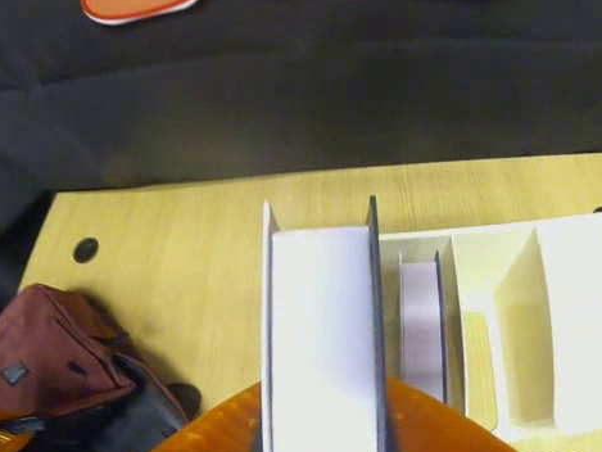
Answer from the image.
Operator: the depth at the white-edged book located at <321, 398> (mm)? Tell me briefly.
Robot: The depth of the white-edged book located at <321, 398> is 109 millimeters.
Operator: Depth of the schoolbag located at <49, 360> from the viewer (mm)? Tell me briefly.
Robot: The schoolbag located at <49, 360> lies at roughly 439 millimeters from the camera.
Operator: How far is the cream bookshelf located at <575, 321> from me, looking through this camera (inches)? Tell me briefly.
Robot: The cream bookshelf located at <575, 321> has a depth from the camera of 11.4 inches.
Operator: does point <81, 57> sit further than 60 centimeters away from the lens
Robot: no
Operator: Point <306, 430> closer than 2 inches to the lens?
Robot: no
